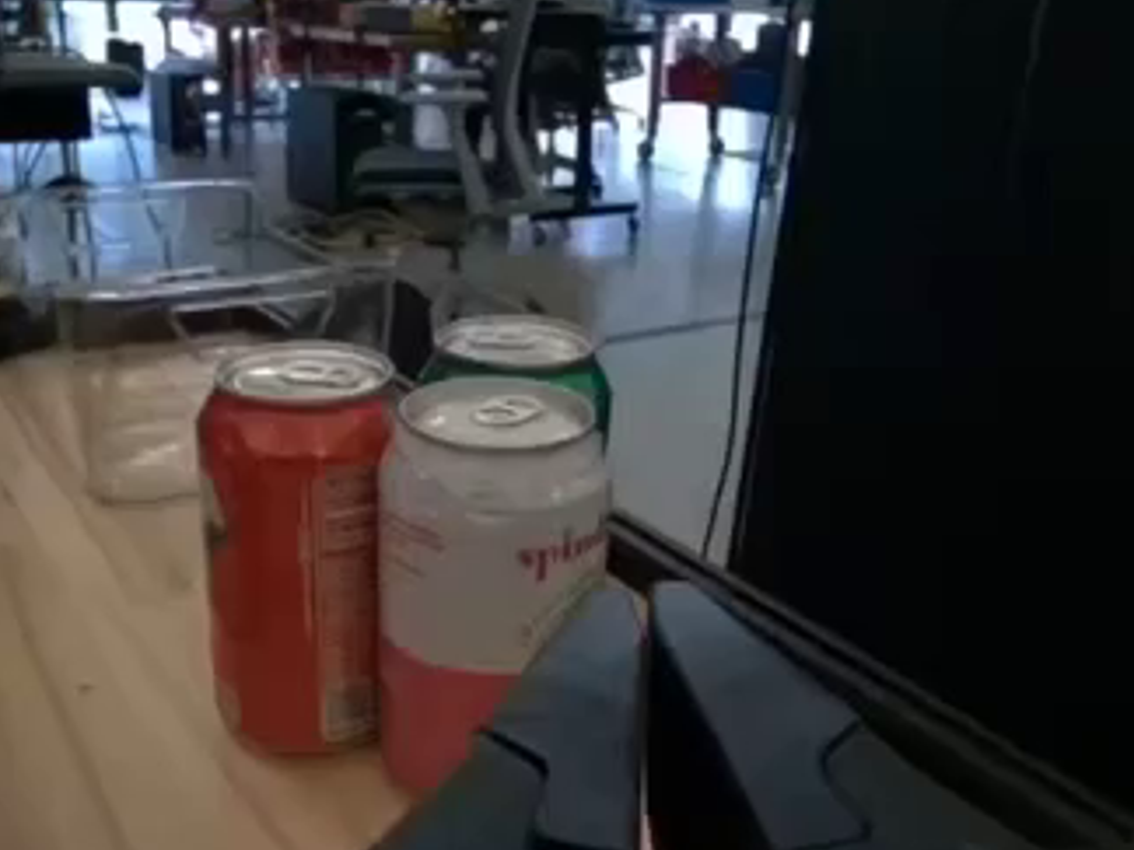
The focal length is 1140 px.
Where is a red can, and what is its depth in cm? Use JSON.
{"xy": [295, 421], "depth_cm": 31.8}
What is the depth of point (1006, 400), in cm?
137.6
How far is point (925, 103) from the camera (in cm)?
136.1
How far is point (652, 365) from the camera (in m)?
3.06
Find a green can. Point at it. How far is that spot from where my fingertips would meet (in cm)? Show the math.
Where the fingertips would meet: at (609, 636), depth: about 10.9 cm
Green can: at (537, 348), depth: about 36.1 cm
Ahead = object depth - fingertip depth = 36.1 - 10.9 = 25.2 cm
Right of the fingertips: about 0.1 cm
Down from the fingertips: about -4.9 cm
Total distance = sqrt(ahead^2 + right^2 + down^2) = sqrt(25.2^2 + 0.1^2 + (-4.9)^2) = 25.7 cm
